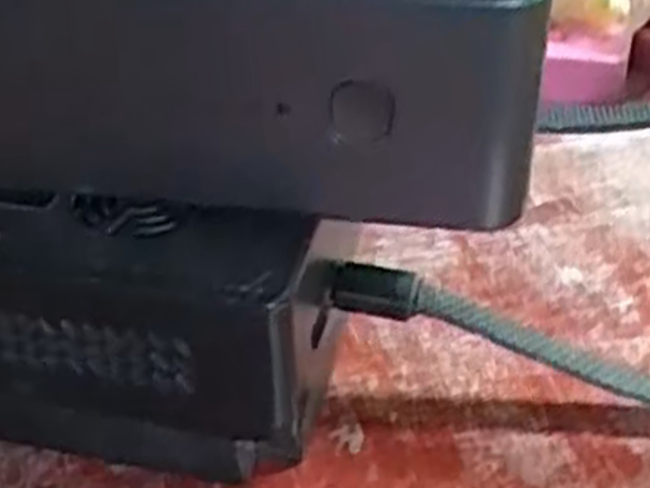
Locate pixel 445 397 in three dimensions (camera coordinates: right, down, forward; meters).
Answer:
(0.026, 0.033, 0.237)

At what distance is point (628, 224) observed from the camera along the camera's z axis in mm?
289

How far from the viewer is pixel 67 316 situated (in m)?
0.199

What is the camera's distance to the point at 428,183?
0.633 ft

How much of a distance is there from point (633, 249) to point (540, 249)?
2.3 cm

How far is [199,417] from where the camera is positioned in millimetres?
208

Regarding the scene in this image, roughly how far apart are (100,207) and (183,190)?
17 millimetres

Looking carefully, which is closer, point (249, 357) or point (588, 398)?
point (249, 357)

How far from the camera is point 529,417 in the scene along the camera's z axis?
0.763 ft

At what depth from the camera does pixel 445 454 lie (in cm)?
22.3

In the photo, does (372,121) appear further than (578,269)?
No

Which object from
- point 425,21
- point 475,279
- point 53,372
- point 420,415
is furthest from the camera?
point 475,279

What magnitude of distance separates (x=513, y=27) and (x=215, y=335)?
74mm

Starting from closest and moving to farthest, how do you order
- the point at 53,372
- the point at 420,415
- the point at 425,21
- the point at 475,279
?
the point at 425,21
the point at 53,372
the point at 420,415
the point at 475,279

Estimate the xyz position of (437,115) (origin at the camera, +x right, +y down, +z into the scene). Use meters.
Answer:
(0.019, -0.022, 0.187)

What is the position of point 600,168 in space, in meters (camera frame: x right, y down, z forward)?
(0.077, -0.021, 0.309)

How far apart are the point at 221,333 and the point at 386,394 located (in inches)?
2.28

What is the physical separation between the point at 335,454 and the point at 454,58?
3.44 inches

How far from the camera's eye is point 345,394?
0.238 metres

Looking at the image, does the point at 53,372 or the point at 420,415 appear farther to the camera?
the point at 420,415

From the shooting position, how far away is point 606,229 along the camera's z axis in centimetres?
28.7

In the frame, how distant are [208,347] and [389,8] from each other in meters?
0.069

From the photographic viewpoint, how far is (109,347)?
0.659 ft
